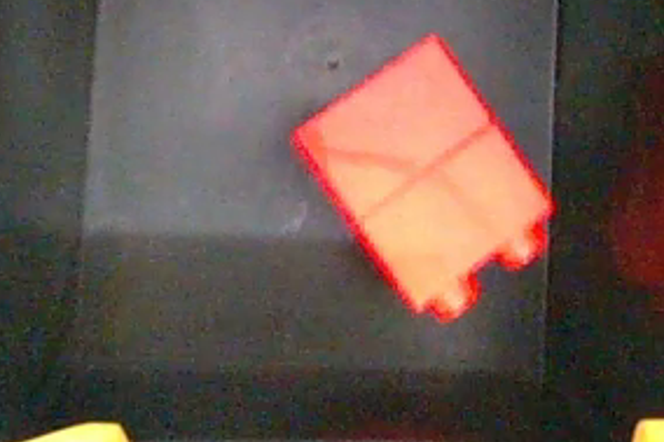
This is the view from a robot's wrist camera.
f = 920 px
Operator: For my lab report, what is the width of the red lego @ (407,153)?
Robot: To grasp the red lego @ (407,153), the gripper must open about 3.2 centimeters.
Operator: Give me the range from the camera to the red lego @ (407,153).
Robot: The red lego @ (407,153) sits 16.5 centimeters from the camera.
